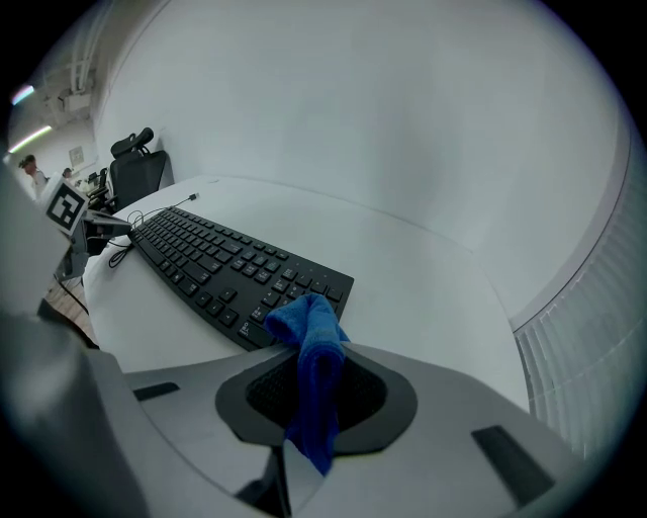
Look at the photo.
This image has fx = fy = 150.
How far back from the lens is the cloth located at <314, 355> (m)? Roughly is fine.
0.07

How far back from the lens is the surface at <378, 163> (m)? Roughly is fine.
0.36

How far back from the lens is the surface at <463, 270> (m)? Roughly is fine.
0.29

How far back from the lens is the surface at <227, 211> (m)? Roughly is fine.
0.32

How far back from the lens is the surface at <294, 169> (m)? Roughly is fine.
0.45

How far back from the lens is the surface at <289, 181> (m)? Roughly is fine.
0.48

